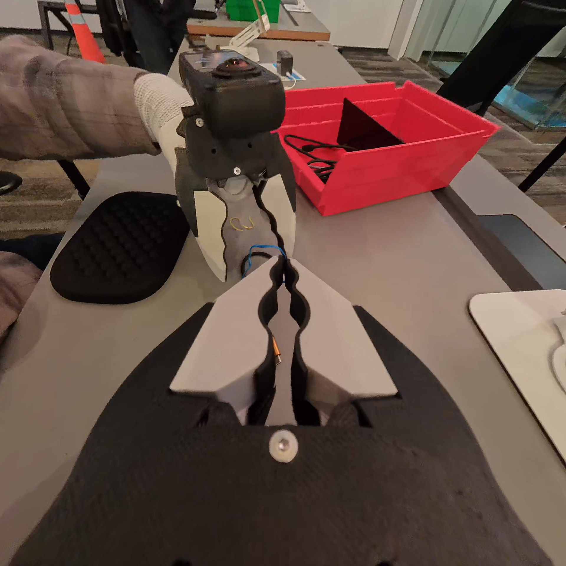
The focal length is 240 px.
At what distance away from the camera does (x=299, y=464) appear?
0.047 meters

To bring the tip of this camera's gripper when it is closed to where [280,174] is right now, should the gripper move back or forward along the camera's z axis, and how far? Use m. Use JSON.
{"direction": "forward", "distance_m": 0.069}

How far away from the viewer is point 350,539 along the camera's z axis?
0.126ft

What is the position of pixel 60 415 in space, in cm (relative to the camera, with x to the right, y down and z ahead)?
(-18.6, 11.1, 19.9)

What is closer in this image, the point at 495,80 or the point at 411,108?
the point at 411,108

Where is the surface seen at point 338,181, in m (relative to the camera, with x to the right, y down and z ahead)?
(0.073, -0.133, 0.312)

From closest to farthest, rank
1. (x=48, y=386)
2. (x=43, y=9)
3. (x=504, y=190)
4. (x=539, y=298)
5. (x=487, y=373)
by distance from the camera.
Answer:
1. (x=48, y=386)
2. (x=487, y=373)
3. (x=539, y=298)
4. (x=504, y=190)
5. (x=43, y=9)

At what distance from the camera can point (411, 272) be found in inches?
12.42

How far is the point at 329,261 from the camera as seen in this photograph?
1.044 ft

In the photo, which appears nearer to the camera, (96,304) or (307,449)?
(307,449)

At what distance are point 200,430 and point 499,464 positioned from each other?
0.274 meters

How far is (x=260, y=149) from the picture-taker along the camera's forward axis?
204 mm

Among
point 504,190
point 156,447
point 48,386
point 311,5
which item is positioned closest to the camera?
point 156,447

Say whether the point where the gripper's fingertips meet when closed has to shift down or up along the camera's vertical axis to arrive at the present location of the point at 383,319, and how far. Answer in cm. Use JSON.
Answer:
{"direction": "down", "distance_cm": 5.7}

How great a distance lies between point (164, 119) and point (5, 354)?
0.266 metres

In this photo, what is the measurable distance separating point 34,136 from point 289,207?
285 mm

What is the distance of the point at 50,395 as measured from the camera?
0.679 ft

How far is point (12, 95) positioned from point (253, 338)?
1.157 ft

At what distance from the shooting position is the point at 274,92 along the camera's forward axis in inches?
4.77

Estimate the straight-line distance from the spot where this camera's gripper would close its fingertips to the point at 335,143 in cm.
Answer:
44.0

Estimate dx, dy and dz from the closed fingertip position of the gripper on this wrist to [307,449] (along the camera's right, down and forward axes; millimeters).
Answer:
(5, 50, -103)

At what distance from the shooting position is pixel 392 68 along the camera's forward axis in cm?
352.0

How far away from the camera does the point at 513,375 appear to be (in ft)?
0.781

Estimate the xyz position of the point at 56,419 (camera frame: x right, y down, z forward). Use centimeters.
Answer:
(-18.8, 11.3, 19.8)

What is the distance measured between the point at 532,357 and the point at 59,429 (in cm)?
45.2

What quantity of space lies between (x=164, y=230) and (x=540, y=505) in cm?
44.5
